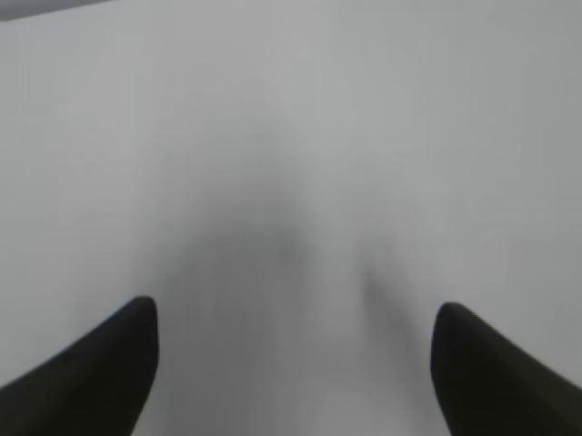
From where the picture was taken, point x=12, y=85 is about 25.8 centimeters away.
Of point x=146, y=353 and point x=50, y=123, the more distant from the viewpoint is point x=50, y=123.
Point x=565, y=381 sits 8.3 centimeters from the camera.
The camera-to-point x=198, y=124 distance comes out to 24.1 centimeters.
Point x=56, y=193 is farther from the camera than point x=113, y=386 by 13.5 centimeters.
